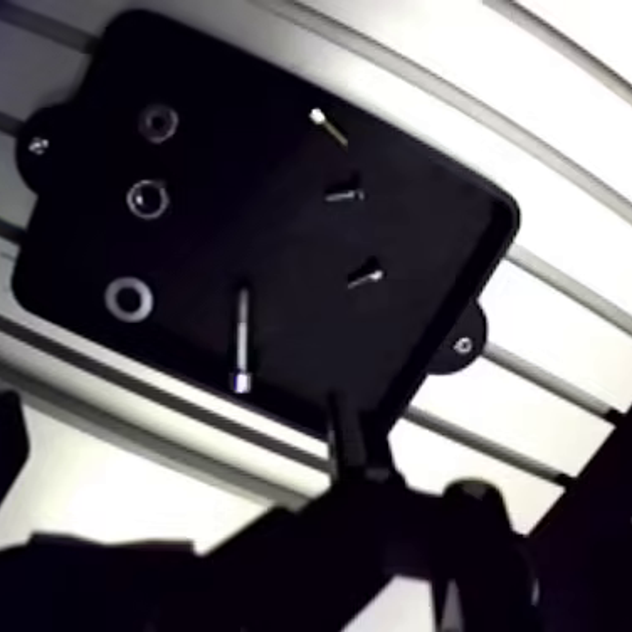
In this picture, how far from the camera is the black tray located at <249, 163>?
277 mm
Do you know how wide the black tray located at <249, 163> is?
150 mm
